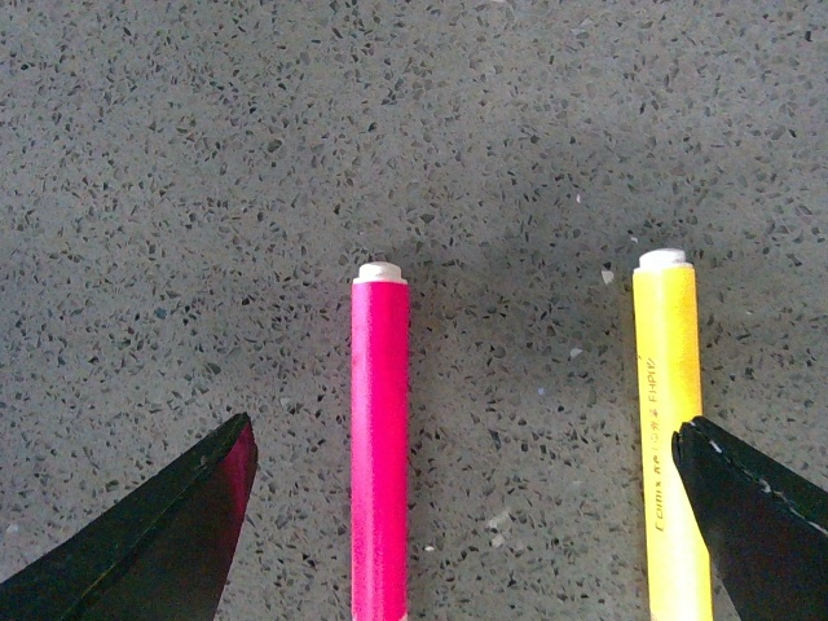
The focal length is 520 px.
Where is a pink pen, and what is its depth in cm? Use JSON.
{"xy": [381, 290], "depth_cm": 13.6}
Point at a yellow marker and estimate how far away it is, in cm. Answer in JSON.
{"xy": [665, 277], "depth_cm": 13.0}
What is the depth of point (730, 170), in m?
0.139
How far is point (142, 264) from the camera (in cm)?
15.8
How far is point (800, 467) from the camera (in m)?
0.133
